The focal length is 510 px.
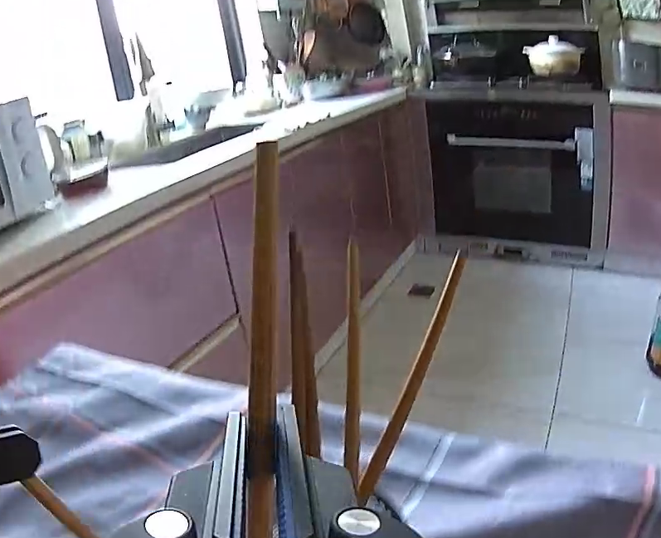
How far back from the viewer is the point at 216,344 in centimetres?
115.3

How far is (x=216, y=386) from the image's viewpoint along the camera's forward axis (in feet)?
1.531

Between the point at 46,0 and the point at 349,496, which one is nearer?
the point at 349,496

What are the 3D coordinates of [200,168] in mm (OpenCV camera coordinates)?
(-280, -222, 1076)

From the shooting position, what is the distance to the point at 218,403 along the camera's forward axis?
0.436 metres

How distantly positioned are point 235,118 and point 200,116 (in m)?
0.171

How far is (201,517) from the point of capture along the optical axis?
7.9 cm

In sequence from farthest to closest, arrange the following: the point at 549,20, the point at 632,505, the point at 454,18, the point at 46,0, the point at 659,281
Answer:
the point at 454,18
the point at 549,20
the point at 659,281
the point at 46,0
the point at 632,505

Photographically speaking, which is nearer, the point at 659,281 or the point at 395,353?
the point at 395,353

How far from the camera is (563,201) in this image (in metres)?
2.072

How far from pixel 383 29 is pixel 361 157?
1173 mm

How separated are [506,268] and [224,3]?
176.5 centimetres

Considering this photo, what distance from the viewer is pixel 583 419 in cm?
132.0

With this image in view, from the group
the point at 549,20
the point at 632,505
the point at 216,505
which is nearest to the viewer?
the point at 216,505

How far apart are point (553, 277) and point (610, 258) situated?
0.993ft

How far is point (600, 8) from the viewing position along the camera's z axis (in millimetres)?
2010

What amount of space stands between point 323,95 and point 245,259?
3.805 ft

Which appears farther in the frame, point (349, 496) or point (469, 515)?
point (469, 515)

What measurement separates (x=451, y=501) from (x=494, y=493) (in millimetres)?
31

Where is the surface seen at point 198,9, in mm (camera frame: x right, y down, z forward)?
(-544, -1162, 1999)

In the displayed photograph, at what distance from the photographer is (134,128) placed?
148.1 centimetres

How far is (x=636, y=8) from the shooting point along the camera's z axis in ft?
6.236

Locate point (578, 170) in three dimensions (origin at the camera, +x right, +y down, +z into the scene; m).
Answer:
(1.073, -0.427, 1.978)
